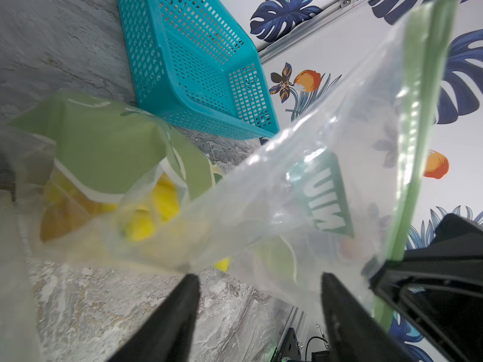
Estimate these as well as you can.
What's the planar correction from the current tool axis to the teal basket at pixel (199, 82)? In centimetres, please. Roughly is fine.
14 centimetres to the left, then 5 centimetres up
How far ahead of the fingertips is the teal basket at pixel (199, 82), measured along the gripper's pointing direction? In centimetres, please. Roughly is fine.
approx. 42 centimetres
